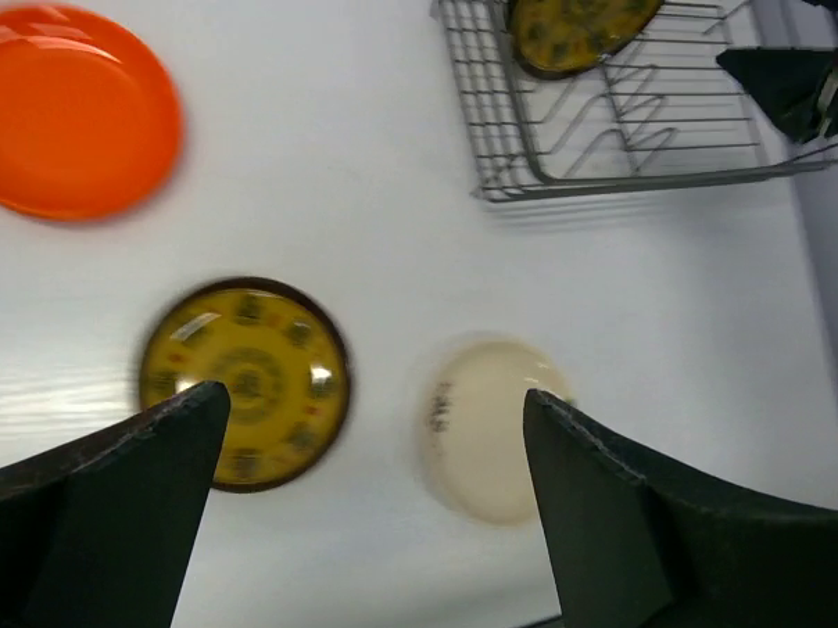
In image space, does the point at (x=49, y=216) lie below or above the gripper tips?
above
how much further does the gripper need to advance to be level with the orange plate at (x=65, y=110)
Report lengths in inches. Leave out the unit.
10.8
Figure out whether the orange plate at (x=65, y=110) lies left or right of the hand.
left
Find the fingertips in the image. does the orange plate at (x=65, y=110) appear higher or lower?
higher
